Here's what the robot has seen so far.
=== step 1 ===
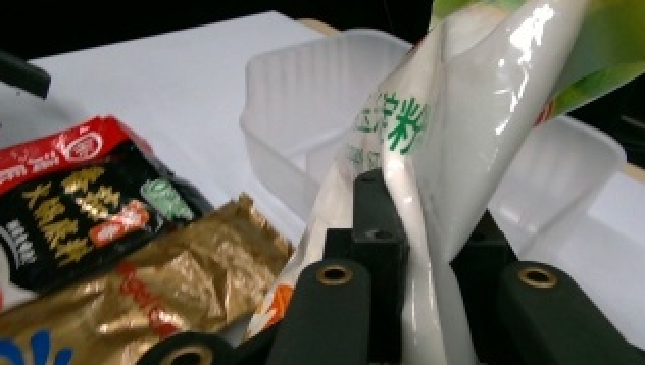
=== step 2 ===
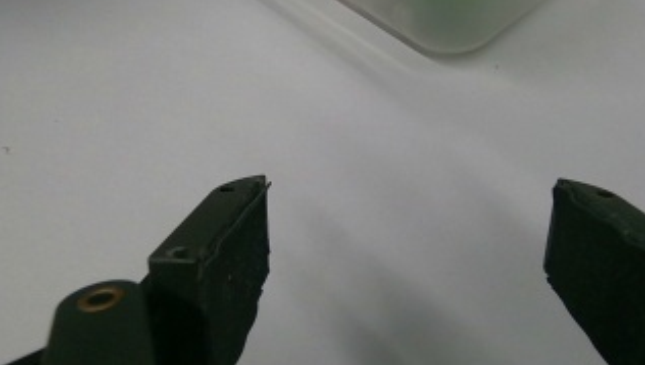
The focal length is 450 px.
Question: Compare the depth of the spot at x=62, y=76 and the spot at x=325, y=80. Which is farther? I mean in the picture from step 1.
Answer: The spot at x=62, y=76.

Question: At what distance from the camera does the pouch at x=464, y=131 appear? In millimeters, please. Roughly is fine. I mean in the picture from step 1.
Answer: 85 mm.

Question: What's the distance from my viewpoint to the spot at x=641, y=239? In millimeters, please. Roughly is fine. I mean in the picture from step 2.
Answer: 67 mm.

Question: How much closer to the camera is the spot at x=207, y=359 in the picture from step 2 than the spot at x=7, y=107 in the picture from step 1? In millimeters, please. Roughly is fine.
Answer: 365 mm.

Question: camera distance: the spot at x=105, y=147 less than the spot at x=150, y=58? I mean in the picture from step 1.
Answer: Yep.

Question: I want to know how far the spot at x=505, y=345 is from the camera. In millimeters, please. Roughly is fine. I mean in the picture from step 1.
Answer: 69 mm.

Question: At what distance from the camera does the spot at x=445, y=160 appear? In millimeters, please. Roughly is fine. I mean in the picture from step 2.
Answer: 163 mm.

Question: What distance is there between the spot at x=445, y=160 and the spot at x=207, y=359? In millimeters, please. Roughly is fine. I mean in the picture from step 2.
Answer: 118 mm.

